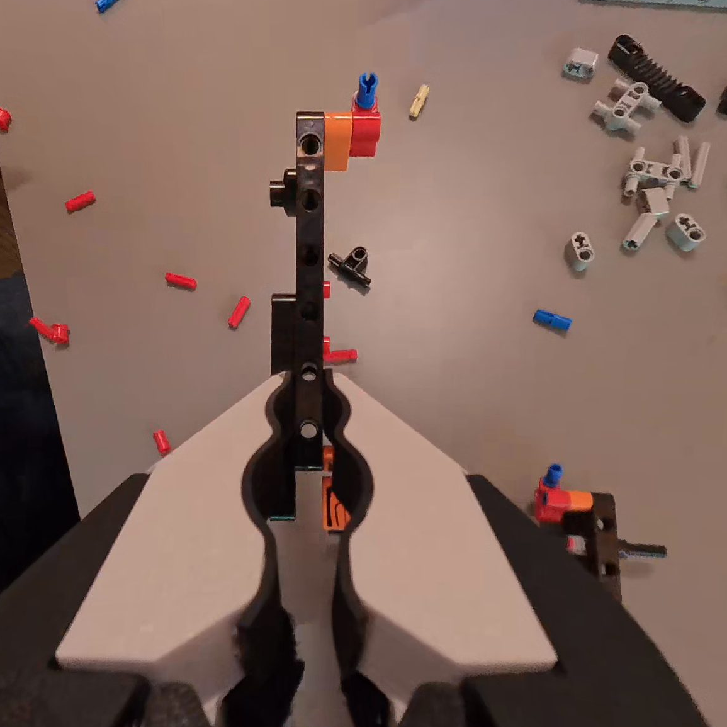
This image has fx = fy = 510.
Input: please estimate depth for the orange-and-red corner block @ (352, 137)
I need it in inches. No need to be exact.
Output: 6in
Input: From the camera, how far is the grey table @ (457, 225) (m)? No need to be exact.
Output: 0.26m
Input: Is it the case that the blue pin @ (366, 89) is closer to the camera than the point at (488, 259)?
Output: yes
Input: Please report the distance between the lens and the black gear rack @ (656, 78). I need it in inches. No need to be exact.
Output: 11in
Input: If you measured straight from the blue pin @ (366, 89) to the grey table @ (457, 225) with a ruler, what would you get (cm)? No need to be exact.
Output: 12cm
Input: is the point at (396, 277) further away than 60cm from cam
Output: no
